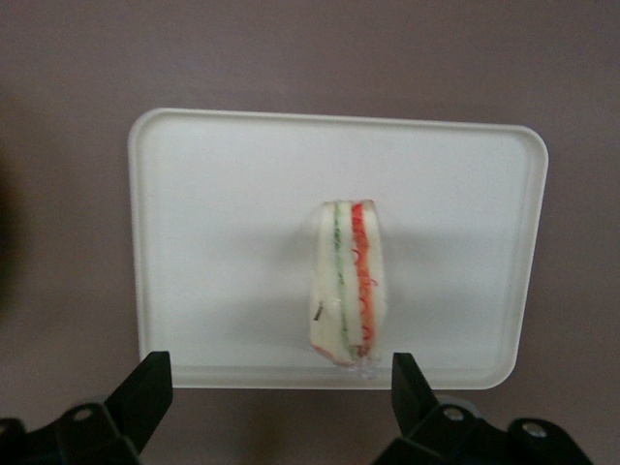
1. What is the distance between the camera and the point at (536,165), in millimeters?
353 mm.
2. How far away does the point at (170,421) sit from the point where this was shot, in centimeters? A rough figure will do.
39 cm.
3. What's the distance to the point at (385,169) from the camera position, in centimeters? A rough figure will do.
35 cm.
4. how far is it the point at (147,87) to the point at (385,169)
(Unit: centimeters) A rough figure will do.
22 cm.
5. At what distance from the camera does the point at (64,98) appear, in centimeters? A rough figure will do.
32 cm.
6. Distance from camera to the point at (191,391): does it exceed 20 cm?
Yes.
